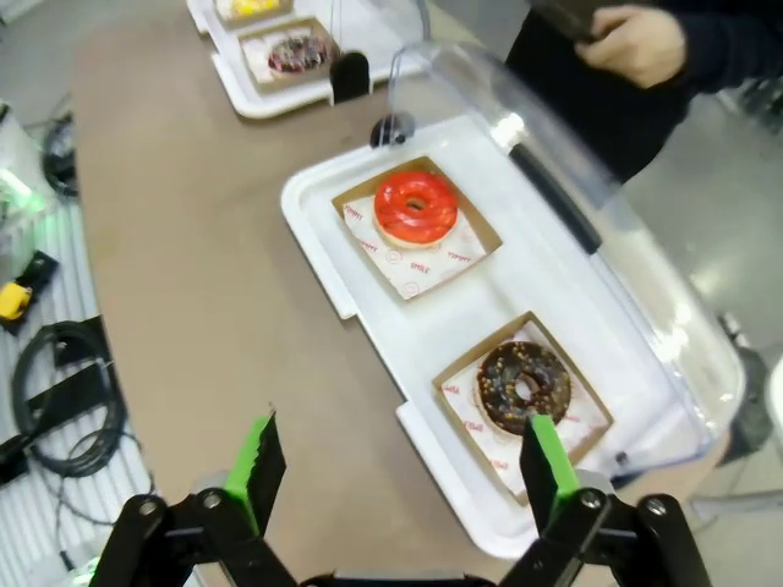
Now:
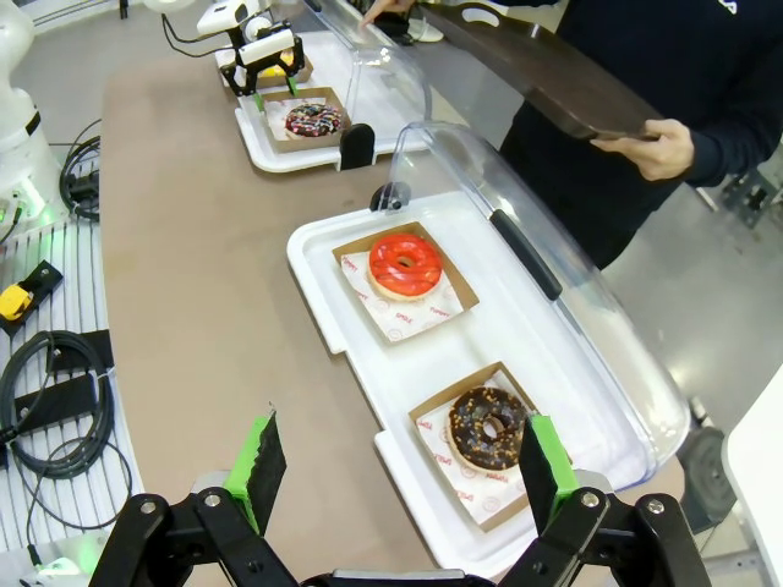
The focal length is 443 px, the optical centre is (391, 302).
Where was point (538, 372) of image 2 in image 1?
[573, 316]
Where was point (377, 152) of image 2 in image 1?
[373, 79]
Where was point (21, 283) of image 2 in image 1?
[18, 279]
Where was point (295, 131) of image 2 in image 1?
[279, 69]
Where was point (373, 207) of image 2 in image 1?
[374, 143]
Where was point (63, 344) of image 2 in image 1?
[66, 335]
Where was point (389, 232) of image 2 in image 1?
[394, 172]
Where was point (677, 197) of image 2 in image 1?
[696, 106]
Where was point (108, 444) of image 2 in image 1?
[124, 434]
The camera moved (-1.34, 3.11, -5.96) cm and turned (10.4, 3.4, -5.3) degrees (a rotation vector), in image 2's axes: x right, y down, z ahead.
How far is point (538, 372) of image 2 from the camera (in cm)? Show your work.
Match in image 1: (573, 316)
Lens distortion: too large to triangulate
Estimated depth ≈ 51.6 cm
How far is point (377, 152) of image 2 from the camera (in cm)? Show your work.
Match in image 1: (373, 79)
Lens distortion: too large to triangulate
Estimated depth ≈ 66.5 cm
